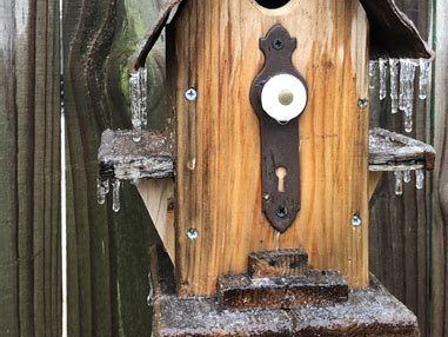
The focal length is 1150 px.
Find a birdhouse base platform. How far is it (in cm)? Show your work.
Pixel: (269, 318)
Endpoints: (154, 314), (415, 318)
Span in pixels = sqrt((415 - 154)^2 + (318 - 314)^2) = 261 px
Physical span ≈ 20.3 cm
Depth = focal length * physical span / span in pixels = 1150 * 20.3 / 261 = 89.4 cm
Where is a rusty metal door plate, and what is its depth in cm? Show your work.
Pixel: (280, 126)
Endpoints: (278, 25), (280, 230)
Span in pixels = sqrt((280 - 278)^2 + (230 - 25)^2) = 205 px
Physical span ≈ 16.4 cm
Depth = focal length * physical span / span in pixels = 1150 * 16.4 / 205 = 92.0 cm
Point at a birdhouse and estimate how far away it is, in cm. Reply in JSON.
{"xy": [268, 125], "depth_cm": 92.4}
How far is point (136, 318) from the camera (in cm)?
114.6
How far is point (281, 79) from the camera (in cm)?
90.8
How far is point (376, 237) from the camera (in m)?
1.205
